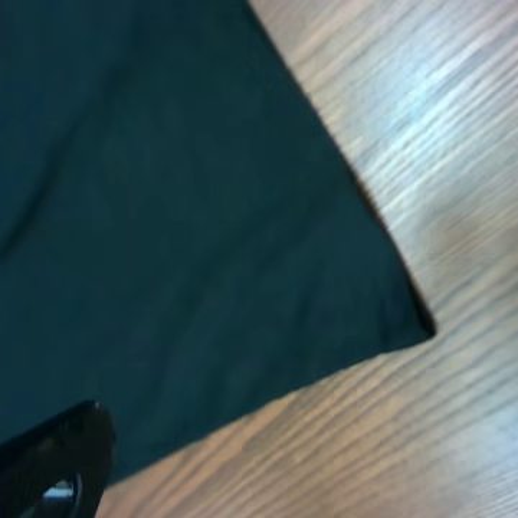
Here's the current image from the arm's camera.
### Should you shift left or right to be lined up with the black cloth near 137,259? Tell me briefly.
It's left for the black cloth near 137,259.

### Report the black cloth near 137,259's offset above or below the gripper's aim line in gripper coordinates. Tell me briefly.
The gripper should go 6.8cm down.

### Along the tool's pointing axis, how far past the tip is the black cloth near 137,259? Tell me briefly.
Estimated 22.8cm.

